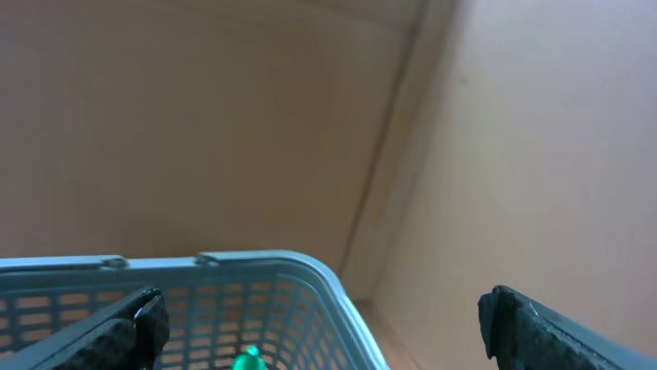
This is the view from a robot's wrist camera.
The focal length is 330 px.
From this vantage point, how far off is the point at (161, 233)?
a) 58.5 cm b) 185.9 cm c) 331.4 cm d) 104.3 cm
a
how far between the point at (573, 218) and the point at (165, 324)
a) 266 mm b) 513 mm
b
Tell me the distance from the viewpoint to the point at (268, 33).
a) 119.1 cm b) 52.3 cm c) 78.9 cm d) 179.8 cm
b
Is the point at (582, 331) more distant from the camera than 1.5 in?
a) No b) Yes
b
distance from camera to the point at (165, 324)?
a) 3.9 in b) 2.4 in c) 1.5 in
a
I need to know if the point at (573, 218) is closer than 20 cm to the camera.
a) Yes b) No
b
